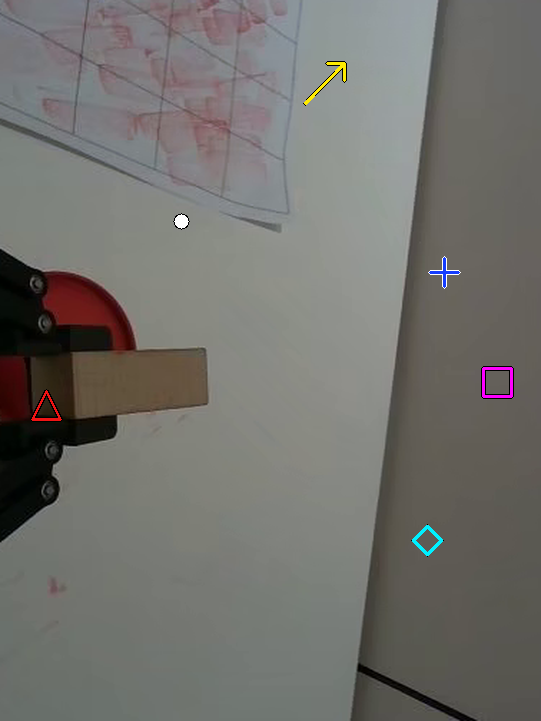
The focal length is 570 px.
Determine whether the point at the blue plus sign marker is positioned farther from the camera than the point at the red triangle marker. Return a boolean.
true
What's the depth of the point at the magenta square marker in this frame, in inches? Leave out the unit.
12.9
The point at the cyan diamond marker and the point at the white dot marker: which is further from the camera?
point at the cyan diamond marker
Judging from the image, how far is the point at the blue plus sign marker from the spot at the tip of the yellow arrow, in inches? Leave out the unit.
5.5
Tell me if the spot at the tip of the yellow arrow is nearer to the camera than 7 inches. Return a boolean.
false
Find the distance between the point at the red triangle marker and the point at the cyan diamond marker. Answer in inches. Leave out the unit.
10.1
